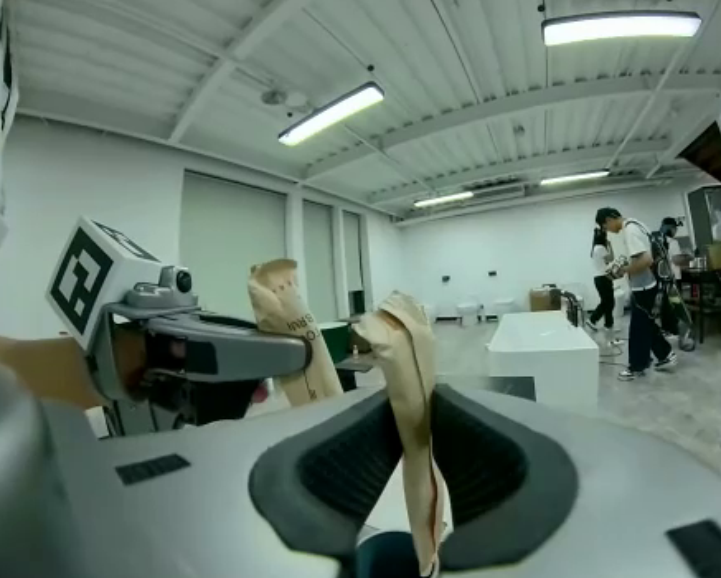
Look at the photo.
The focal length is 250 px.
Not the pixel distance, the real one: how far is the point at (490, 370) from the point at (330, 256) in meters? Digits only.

3.79

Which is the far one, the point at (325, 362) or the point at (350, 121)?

point at (350, 121)

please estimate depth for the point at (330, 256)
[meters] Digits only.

4.89

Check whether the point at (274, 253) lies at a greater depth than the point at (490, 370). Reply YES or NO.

YES.

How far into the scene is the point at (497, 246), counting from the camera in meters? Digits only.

4.66

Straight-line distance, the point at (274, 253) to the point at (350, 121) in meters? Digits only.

2.30

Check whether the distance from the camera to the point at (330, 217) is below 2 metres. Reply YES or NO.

NO.

